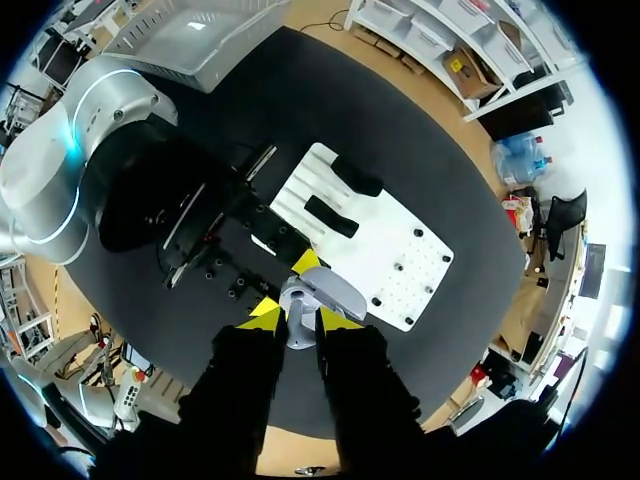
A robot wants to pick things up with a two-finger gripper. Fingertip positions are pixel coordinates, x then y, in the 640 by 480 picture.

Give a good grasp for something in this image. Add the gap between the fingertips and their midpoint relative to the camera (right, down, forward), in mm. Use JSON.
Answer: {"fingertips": [[308, 187], [345, 244]], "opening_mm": 86, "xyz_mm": [25, -21, 265]}

